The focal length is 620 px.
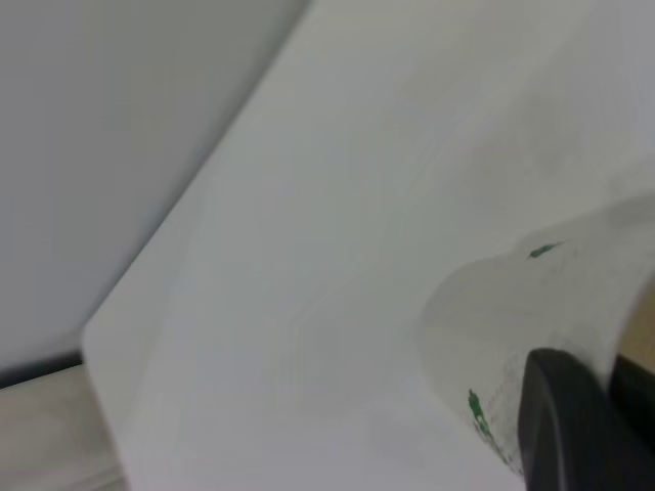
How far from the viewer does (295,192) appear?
395 millimetres

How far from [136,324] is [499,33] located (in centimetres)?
40.2

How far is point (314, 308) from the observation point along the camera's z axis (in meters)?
0.398

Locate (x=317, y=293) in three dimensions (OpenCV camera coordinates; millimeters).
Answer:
(-11, 25, 394)

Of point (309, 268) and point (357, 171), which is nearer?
point (357, 171)

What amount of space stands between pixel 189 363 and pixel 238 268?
11.0cm

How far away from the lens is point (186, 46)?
1.200 feet

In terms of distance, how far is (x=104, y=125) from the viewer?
1.286ft

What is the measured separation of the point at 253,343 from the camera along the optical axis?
1.463ft

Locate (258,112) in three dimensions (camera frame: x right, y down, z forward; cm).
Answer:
(-4.9, -9.2, 40.8)

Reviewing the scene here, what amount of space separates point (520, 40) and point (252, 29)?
0.169 m

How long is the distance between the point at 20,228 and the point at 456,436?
32.5cm

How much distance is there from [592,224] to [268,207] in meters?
0.211

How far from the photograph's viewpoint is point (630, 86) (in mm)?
252

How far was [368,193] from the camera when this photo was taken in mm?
354

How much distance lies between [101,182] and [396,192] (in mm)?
220

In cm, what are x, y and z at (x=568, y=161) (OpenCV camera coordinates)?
(10.2, -4.0, 27.4)

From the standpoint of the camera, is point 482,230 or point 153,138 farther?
point 153,138

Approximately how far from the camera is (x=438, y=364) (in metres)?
0.335

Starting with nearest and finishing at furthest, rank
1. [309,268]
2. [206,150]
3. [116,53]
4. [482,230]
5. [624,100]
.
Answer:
1. [624,100]
2. [482,230]
3. [116,53]
4. [309,268]
5. [206,150]

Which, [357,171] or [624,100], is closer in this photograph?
[624,100]

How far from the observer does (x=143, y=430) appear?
572 mm

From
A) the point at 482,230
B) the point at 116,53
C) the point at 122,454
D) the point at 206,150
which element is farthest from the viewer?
the point at 122,454
